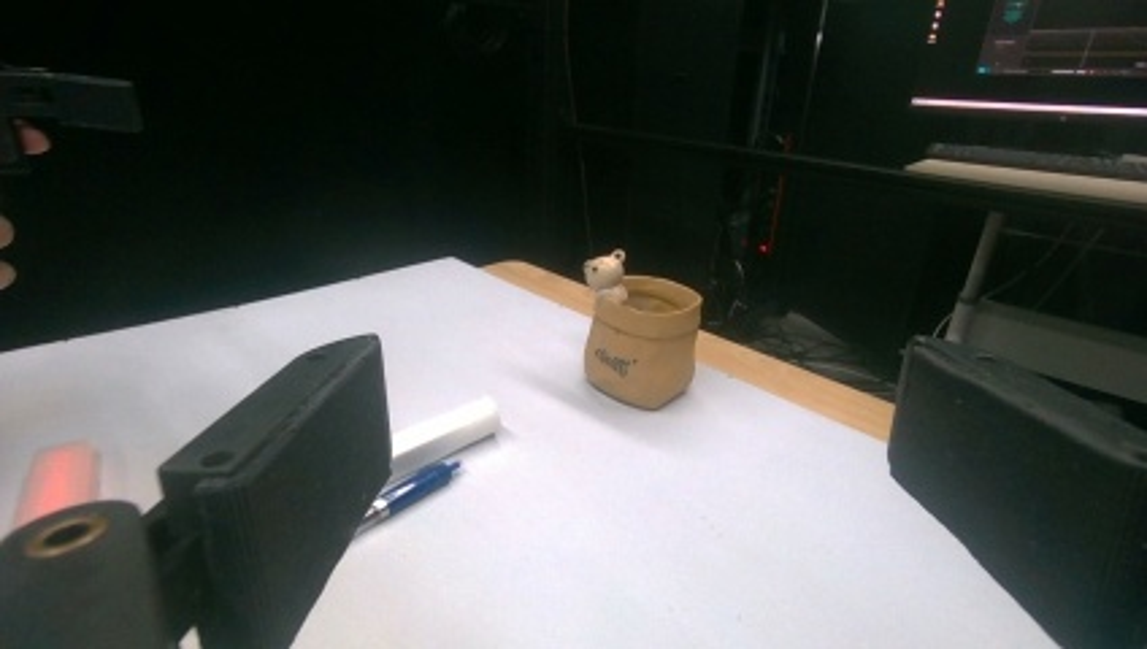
**Before I do anything, I need to know how wide the small tan pouch-like cup at (642, 331) is. A rough figure will do. Don't use digits.**
seven centimetres

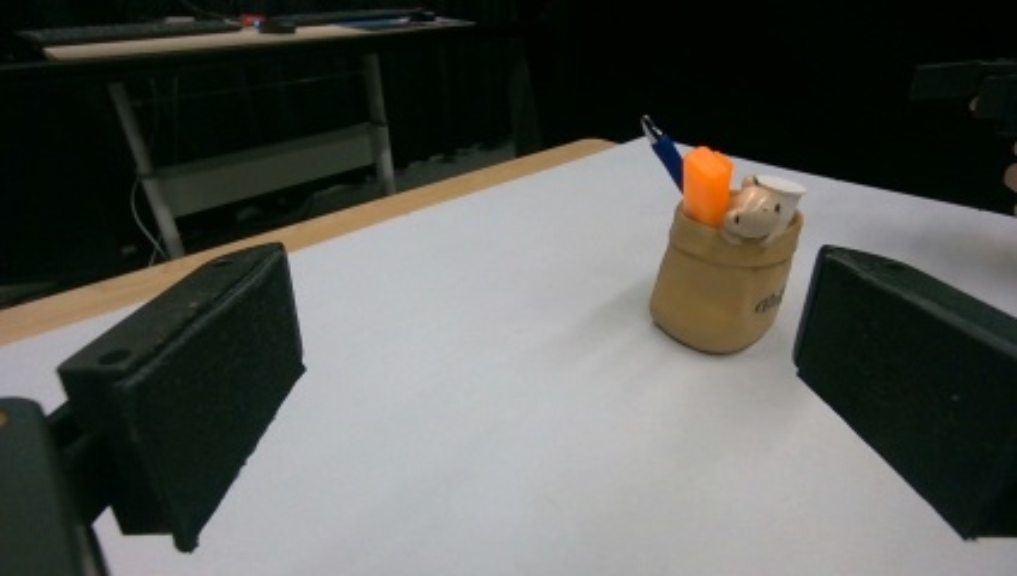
**Before I do anything, I need to know how wide the orange marker at (708, 164) is. A rough figure will do. Don't use digits.**
two centimetres

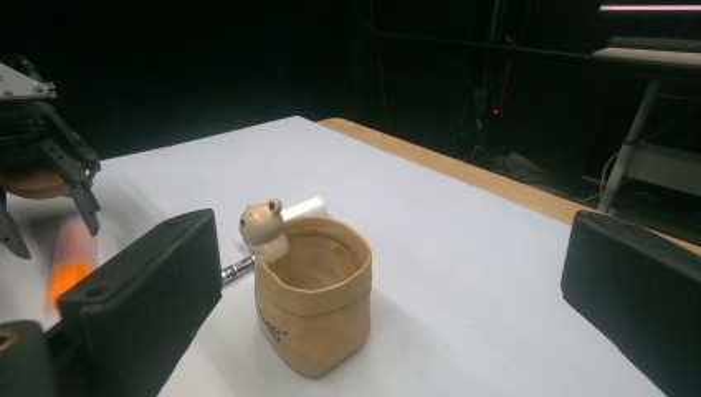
**Before I do anything, I need to know how wide the cream bear figurine at (262, 222) is. A rough figure will do. Don't use digits.**
two centimetres

